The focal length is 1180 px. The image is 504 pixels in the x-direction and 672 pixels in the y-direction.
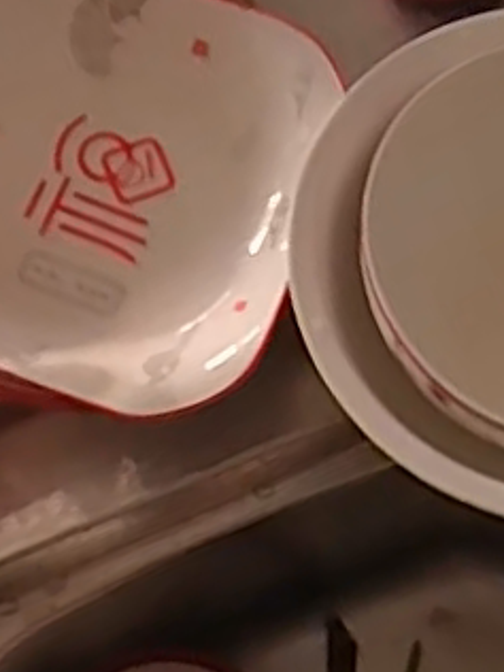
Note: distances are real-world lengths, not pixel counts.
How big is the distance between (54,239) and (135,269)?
0.038m

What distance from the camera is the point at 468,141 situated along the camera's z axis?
49.8 centimetres

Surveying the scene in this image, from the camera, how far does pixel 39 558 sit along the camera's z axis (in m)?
0.526

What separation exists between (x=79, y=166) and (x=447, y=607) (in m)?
0.331

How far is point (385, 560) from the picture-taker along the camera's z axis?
667 millimetres

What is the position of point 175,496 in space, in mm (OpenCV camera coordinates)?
(-35, 72, 531)

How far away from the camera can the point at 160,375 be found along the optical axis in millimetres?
486

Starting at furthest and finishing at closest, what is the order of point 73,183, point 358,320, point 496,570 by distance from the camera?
point 496,570 > point 73,183 > point 358,320

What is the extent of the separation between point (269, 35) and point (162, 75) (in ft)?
0.173

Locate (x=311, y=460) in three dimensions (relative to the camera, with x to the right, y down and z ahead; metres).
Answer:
(0.027, 0.057, 0.540)

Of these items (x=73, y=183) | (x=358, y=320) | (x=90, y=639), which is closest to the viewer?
(x=358, y=320)

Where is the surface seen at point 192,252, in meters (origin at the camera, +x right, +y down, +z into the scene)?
(-0.026, -0.037, 0.523)

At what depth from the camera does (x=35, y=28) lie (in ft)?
1.741

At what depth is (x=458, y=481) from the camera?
17.59 inches

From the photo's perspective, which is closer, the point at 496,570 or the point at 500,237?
the point at 500,237

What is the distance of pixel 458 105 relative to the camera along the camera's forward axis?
1.627ft

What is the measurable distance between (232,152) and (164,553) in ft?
0.605

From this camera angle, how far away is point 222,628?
0.651 m

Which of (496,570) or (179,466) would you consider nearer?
(179,466)

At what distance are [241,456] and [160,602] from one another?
0.135 m

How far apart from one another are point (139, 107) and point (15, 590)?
0.226 metres

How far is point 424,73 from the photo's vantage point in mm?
499
